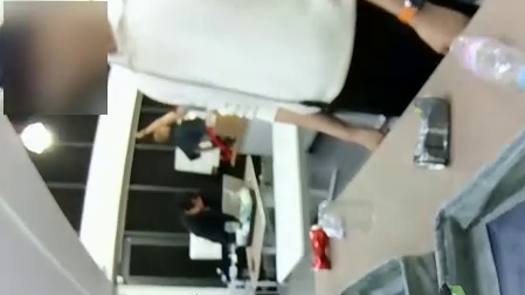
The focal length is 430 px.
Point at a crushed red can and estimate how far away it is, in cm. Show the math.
Position in the image: (320, 240)
Edges: (319, 226), (321, 269)
Size in pixels = sqrt((321 - 319)^2 + (269 - 226)^2) = 43 px
Physical size: about 12.2 cm
Depth = focal length * physical size / size in pixels = 430 * 12.2 / 43 = 122.0 cm
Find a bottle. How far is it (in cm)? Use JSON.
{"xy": [499, 63], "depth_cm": 48.1}
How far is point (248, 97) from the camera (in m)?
0.909
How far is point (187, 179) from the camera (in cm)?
568.6
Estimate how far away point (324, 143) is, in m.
4.466
